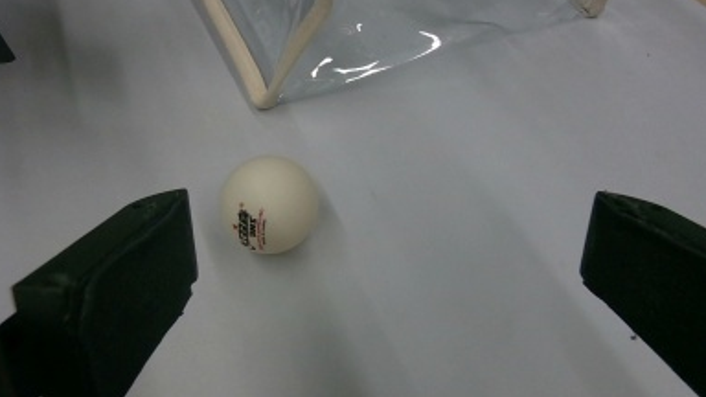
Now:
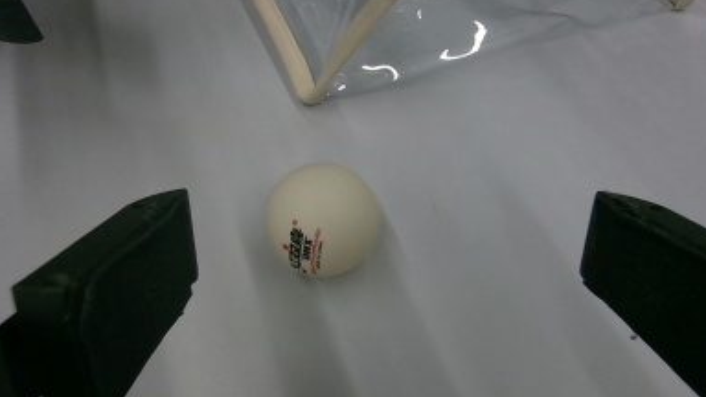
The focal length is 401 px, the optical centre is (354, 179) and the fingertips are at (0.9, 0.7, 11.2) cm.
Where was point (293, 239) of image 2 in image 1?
[241, 219]
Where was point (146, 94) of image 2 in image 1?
[113, 105]
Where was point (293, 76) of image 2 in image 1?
[248, 84]
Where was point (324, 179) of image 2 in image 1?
[270, 169]
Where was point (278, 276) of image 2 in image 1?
[234, 256]
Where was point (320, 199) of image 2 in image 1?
[264, 185]
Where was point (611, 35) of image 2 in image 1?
[534, 41]
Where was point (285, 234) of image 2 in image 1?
[235, 215]
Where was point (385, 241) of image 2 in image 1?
[326, 222]
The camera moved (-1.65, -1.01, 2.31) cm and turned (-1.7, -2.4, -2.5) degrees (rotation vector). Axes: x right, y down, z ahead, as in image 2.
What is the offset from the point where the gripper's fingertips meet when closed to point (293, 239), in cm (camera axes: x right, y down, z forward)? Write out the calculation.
In image 1: (241, 219)
Lens distortion: small
Corrected for the turn = (241, 219) rotated by (1.7, 2.4, 2.5) degrees = (258, 202)
Shift in y = 202 − 239 = -37 px
Pixels from centre = 202 − 179 = 23 px
Depth = (focal length × move down − pixels from centre × move ahead) / shift = (401 × (-1.01) − 23 × 2.31) / (-37) = (-405.01 − 53.13) / (-37) = -458.14 / (-37) = 12.4 cm
Right of the camera = (x − centre x) × depth / focal length = (293 − 354) × 12.4 / 401 = -1.9 cm
Down from the camera = (y − centre y) × depth / focal length = (239 − 179) × 12.4 / 401 = 1.9 cm
From the fingertips = (right, down, depth) − fingertips = (-1.9, 1.9, 12.4) − (0.9, 0.7, 11.2) = (-2.8, 1.2, 1.2) cm
If I closed now, would that point be between the fingertips? maybe
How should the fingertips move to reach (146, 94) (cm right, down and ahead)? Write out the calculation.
In image 1: (113, 105)
Lens distortion: small
Corrected for the turn = (113, 105) rotated by (1.7, 2.4, 2.5) degrees = (138, 85)
Shift in y = 85 − 94 = -9 px, too small to triangulate
Depth by eye ≈ 19.0 cm
Right of the camera = (x − centre x) × depth / focal length = (146 − 354) × 19.0 / 401 = -9.9 cm
Down from the camera = (y − centre y) × depth / focal length = (94 − 179) × 19.0 / 401 = -4.0 cm
From the fingertips = (right, down, depth) − fingertips = (-9.9, -4.0, 19.0) − (0.9, 0.7, 11.2) = (-10.8, -4.7, 7.8) cm
If I closed now, would that point be between the fingertips? no
